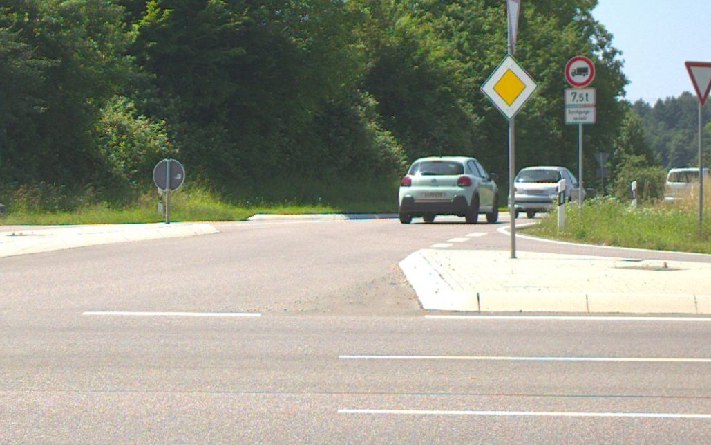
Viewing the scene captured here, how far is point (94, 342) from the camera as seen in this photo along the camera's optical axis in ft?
61.3

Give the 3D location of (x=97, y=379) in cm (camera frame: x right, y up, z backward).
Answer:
(-175, -106, -1607)

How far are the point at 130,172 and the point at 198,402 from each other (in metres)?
60.5

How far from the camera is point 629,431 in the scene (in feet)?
45.0

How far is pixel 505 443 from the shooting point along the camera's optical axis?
1309 centimetres

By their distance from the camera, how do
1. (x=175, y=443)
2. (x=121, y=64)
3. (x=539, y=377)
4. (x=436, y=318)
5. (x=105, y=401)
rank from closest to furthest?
(x=175, y=443) → (x=105, y=401) → (x=539, y=377) → (x=436, y=318) → (x=121, y=64)

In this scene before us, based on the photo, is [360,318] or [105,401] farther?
[360,318]

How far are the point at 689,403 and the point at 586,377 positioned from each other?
1.48 metres

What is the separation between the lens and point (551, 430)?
13653mm

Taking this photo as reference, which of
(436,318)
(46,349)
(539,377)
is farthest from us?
(436,318)

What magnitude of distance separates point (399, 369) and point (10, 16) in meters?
54.9

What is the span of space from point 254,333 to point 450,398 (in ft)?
15.4

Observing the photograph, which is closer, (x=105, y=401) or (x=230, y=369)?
(x=105, y=401)

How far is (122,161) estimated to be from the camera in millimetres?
75109

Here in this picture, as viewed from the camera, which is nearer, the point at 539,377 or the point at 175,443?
the point at 175,443

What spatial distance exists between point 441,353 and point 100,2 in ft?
181

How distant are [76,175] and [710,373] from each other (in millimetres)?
57208

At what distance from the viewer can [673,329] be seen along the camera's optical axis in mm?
20703

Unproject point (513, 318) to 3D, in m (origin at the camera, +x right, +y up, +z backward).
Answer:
(1.41, -0.86, -21.33)

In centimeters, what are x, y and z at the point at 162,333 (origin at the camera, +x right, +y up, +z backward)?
(-159, -91, -1954)

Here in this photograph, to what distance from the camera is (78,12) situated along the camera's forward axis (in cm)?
7140

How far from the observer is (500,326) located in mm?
20681

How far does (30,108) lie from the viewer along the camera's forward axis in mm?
71653
